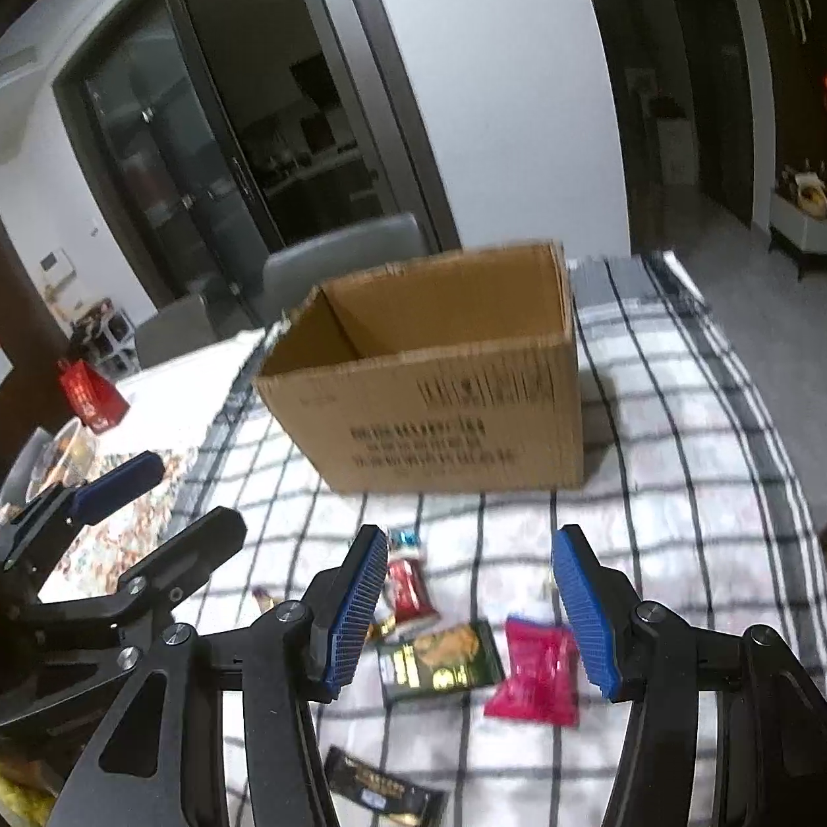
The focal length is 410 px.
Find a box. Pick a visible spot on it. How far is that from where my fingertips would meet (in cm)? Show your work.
Where the fingertips would meet: pixel (473, 536), depth ≈ 12.9 cm
Box: pixel (432, 373), depth ≈ 23.8 cm
Forward = object depth − fingertip depth = 23.8 − 12.9 = 10.9 cm
Right of the fingertips ≈ -2.3 cm
Down from the fingertips ≈ -6.7 cm
Distance = √(forward² + right² + down²) = √(10.9² + (-2.3)² + (-6.7)²) = 13.0 cm
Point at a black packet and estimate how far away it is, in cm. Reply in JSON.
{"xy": [458, 658], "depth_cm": 24.3}
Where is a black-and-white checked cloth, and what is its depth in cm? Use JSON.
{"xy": [692, 501], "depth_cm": 28.3}
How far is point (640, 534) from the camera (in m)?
0.280
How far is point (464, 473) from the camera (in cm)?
31.5
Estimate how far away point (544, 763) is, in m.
0.187
